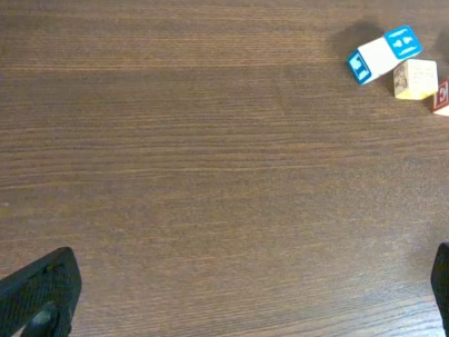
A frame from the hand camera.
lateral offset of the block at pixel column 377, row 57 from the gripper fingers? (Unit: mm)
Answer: Roughly 114 millimetres right.
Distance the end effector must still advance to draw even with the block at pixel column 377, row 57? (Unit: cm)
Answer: About 27.5 centimetres.
